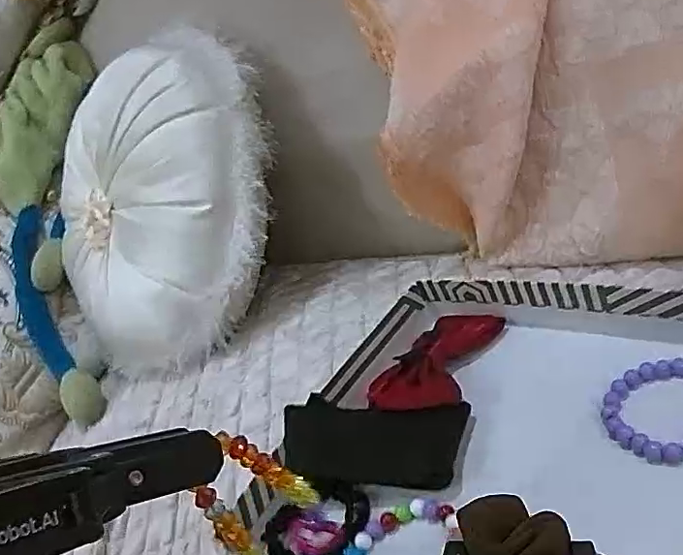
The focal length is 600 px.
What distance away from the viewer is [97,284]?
66.7 centimetres

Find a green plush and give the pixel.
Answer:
(27, 110)

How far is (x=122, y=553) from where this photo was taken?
1.412 ft

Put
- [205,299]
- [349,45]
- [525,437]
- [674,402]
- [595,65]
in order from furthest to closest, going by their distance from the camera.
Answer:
[205,299] > [349,45] > [595,65] > [525,437] > [674,402]

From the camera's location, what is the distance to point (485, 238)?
0.472m

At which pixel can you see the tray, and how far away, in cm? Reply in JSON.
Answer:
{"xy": [657, 306], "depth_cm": 29.2}

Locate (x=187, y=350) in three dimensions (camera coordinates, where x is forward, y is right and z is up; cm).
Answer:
(60.9, -16.2, -6.8)

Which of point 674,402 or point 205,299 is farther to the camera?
point 205,299

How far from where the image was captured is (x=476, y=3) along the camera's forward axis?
373 millimetres

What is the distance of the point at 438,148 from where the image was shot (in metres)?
0.441

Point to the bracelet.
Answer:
[255,498]

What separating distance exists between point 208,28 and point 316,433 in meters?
0.496

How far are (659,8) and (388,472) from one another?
1.035ft

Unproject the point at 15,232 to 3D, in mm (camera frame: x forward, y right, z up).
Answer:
(802, -493, 91)

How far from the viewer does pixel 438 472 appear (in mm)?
296

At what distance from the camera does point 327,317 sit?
0.556m

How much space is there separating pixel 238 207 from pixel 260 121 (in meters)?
0.090

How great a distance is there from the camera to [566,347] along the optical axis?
340 mm

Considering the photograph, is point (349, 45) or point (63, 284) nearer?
point (349, 45)

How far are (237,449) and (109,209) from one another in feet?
1.630
